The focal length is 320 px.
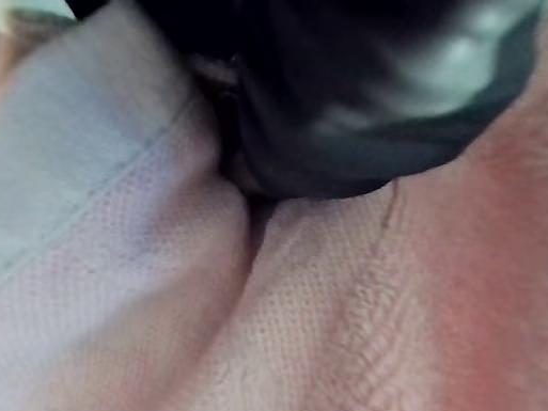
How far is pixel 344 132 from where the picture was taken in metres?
0.075

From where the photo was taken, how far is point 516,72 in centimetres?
5.4

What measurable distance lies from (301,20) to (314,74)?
0.88 inches

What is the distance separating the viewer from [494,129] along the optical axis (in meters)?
0.104

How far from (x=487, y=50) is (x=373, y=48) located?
0.064 feet

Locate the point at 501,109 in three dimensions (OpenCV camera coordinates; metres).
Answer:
(0.044, -0.019, 0.065)

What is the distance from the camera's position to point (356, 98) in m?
0.063

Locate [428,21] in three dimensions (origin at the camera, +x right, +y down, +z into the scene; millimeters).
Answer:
(25, -29, 53)

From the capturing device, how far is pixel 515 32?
5.0 cm

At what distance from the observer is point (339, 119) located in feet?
0.232

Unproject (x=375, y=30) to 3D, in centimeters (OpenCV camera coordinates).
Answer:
(1.5, -2.7, 5.0)

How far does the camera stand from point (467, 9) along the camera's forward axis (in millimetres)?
51

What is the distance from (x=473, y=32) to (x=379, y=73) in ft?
0.047

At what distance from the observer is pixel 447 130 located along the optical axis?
7.4 cm

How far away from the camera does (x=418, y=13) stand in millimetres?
53

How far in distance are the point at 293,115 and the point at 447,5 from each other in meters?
0.030

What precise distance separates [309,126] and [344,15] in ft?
0.058

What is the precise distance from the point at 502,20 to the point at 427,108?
0.019m
